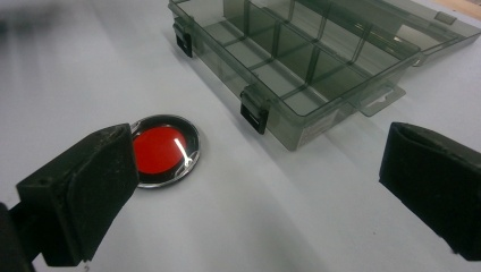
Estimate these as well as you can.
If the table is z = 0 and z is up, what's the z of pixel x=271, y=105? It's 3 cm up.
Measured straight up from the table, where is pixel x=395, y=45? Its height is 3 cm.
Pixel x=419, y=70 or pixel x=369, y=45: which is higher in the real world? It's pixel x=369, y=45.
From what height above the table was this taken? The camera is at 15 cm.
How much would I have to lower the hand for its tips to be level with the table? I'd estimate 6 cm.
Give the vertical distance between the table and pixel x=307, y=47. It's 3 cm up.
